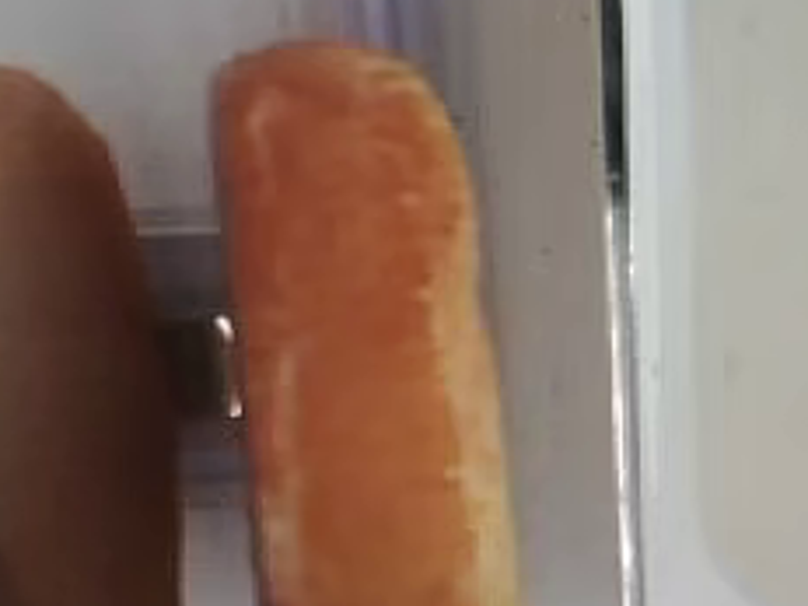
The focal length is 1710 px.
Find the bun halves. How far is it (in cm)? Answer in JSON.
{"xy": [369, 548], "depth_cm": 11.6}
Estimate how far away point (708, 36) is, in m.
0.197
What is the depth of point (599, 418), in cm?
21.5
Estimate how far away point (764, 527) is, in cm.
22.1
